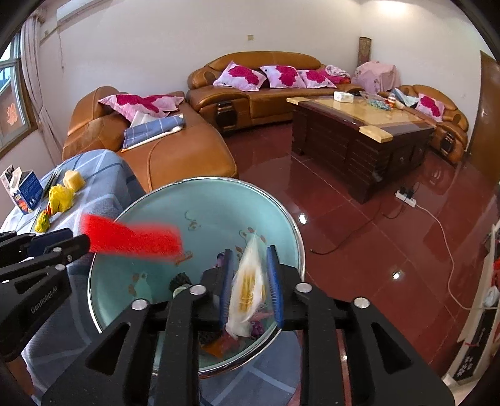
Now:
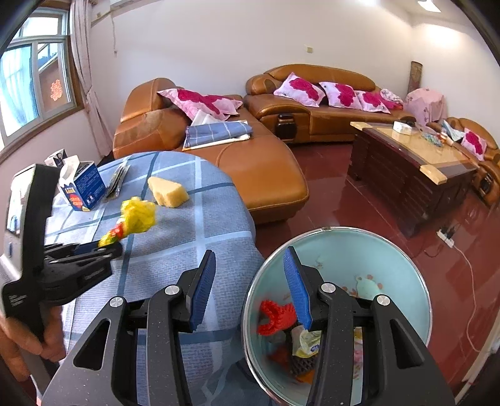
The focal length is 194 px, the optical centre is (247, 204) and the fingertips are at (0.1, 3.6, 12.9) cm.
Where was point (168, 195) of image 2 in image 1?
[69, 180]
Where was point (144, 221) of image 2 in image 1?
[63, 203]
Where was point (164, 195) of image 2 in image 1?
[67, 180]
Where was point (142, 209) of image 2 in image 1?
[61, 193]
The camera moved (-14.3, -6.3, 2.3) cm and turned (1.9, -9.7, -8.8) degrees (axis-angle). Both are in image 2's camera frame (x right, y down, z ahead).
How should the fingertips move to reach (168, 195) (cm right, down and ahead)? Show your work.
Same point in image 1: (69, 180)
Lens distortion: too large to triangulate
Depth by eye ≈ 24.7 cm
Right of the camera ≈ -10.8 cm
Down from the camera ≈ -1.2 cm
Offset = (right, down, depth) − fingertips = (-10.8, -1.2, 24.7) − (0.1, 3.6, 12.9) = (-10.9, -4.8, 11.8) cm
If I closed now, would that point be between the fingertips? no
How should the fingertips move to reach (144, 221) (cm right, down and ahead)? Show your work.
Same point in image 1: (63, 203)
Lens distortion: too large to triangulate
Depth by eye ≈ 21.0 cm
Right of the camera ≈ -12.4 cm
Down from the camera ≈ 2.0 cm
Offset = (right, down, depth) − fingertips = (-12.4, 2.0, 21.0) − (0.1, 3.6, 12.9) = (-12.5, -1.6, 8.1) cm
If I closed now, would that point be between the fingertips? no
